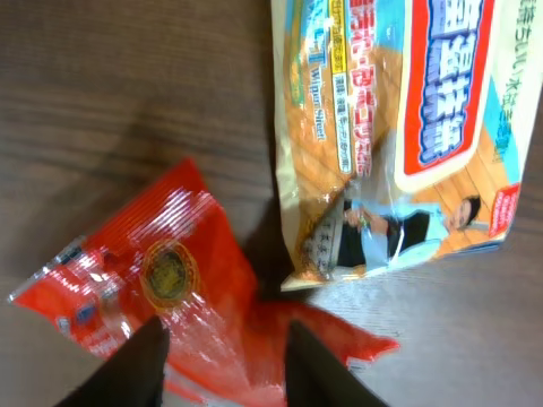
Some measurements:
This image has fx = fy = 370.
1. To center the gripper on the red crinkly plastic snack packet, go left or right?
left
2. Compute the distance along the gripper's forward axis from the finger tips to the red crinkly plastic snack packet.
5 centimetres
